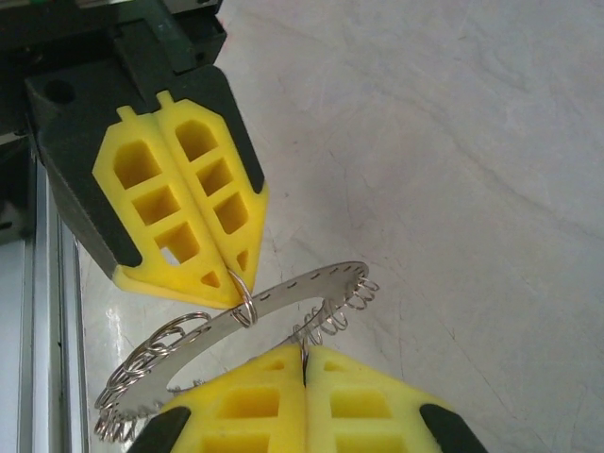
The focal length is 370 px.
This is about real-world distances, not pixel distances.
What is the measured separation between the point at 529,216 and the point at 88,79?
34.5 centimetres

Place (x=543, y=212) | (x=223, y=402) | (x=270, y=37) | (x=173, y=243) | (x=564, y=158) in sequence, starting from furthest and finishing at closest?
1. (x=270, y=37)
2. (x=564, y=158)
3. (x=543, y=212)
4. (x=173, y=243)
5. (x=223, y=402)

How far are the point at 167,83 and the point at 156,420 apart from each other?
0.079m

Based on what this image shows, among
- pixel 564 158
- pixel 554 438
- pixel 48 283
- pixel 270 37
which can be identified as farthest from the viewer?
pixel 270 37

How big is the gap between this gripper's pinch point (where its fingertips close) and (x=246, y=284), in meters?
0.033

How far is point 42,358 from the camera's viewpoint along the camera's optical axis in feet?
0.836

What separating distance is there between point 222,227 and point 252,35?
397 mm

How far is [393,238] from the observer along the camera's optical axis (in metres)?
0.307

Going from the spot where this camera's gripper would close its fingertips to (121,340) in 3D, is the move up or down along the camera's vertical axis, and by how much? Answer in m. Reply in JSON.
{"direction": "down", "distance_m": 0.045}

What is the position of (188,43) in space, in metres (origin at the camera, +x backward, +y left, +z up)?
(-0.100, 0.030, 0.050)

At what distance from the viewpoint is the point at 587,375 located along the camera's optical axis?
0.258 meters

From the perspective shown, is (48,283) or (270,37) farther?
(270,37)

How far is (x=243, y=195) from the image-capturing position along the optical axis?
4.39 inches

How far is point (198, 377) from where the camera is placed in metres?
0.251

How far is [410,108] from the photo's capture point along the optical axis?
15.00 inches

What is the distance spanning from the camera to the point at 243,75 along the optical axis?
397 mm

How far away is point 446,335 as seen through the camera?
269mm

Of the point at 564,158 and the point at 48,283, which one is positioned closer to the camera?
the point at 48,283

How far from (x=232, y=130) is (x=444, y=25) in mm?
454

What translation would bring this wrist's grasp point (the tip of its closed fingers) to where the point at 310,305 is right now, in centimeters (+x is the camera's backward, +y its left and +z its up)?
(-18.6, -0.8, -2.3)

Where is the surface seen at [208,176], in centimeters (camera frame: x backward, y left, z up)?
(-10.8, 2.6, 1.5)

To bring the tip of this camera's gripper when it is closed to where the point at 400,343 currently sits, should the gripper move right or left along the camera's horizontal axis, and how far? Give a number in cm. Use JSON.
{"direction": "right", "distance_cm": 7.3}

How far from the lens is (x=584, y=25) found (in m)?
0.459

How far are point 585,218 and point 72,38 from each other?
0.387 metres

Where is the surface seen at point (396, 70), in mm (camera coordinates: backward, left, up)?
(-409, -110, 175)

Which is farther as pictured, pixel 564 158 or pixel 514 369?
pixel 564 158

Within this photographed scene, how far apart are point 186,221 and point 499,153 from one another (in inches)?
13.64
